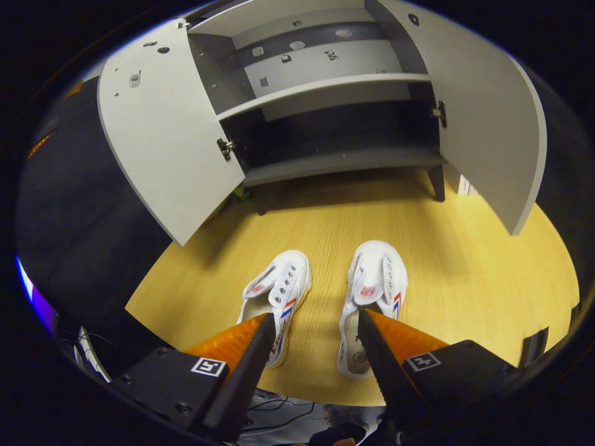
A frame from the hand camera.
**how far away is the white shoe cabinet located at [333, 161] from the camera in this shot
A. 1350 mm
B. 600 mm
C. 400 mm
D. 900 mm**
C.

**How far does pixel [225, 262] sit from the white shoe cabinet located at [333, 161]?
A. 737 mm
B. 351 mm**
B.

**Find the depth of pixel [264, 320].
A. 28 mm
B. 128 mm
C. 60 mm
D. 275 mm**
B.

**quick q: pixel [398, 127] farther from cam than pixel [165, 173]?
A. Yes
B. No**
A.

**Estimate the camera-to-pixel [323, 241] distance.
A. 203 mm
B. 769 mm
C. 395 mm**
C.

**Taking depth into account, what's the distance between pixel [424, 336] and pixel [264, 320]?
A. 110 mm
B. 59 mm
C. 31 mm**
A.

